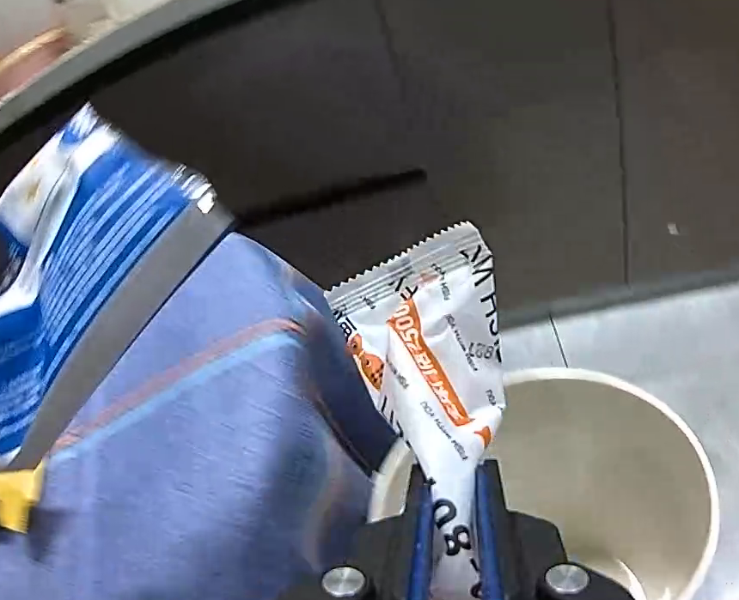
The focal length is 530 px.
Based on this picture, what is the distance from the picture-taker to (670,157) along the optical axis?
2.580 ft

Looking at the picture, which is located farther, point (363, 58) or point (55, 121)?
point (55, 121)

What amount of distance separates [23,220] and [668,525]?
38.8cm

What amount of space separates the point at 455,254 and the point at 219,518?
0.474 ft

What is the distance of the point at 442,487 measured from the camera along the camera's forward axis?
0.118 meters

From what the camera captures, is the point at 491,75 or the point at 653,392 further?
the point at 653,392

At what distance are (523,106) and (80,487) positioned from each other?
2.518ft

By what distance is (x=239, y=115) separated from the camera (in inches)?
31.62

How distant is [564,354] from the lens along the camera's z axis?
95.9cm

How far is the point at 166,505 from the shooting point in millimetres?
214

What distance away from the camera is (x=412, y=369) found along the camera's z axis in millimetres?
137

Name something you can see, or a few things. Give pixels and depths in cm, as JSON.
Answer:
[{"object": "cream bin", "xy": [678, 462], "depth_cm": 26.7}, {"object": "white-and-orange wrapper", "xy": [439, 366], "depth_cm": 13.9}]

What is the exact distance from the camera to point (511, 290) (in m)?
0.992

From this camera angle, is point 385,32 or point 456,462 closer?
point 456,462

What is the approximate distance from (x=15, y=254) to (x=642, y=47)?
0.844 meters

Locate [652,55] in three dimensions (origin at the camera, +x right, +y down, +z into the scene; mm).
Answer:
(425, -400, 683)

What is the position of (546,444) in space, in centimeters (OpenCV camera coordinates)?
(12.8, 10.5, 36.1)

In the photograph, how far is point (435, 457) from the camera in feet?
0.399
